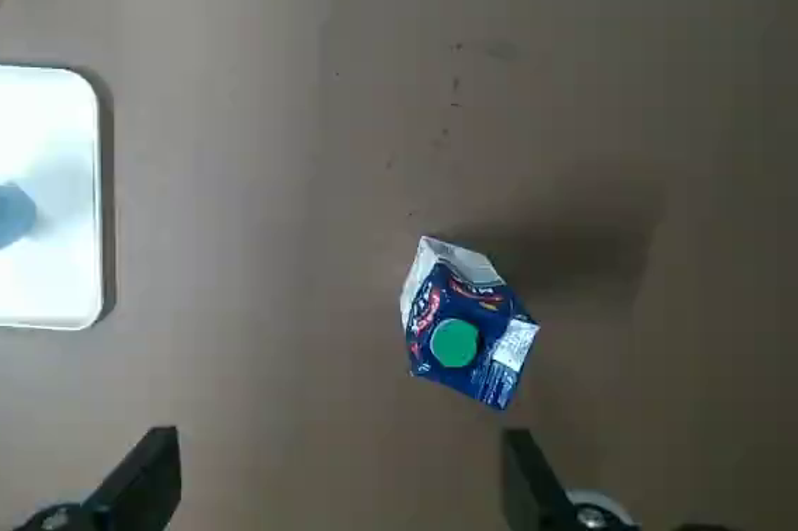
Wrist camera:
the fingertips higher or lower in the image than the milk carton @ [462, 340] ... lower
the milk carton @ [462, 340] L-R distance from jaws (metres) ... right 0.070
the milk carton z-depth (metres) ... 0.382
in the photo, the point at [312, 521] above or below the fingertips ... below
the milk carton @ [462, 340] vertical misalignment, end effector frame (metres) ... down 0.039
